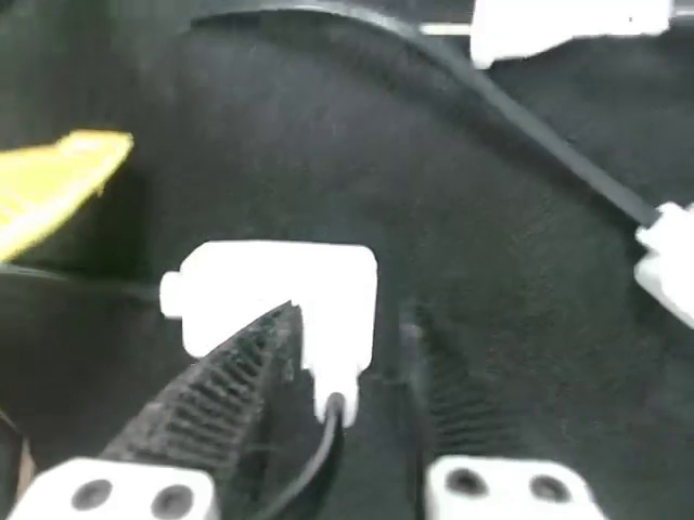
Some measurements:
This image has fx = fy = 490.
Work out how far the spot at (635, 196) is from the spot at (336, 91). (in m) They're about 0.078 m apart.
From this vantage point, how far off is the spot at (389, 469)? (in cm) The camera is 15.2 cm from the spot at (389, 469).
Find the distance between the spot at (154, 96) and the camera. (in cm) It's 12.6 cm away.
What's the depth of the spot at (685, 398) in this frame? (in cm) About 13.9 cm.
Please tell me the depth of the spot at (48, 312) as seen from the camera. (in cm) Estimated at 14.4 cm.
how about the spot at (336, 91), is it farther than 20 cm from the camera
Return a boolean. False
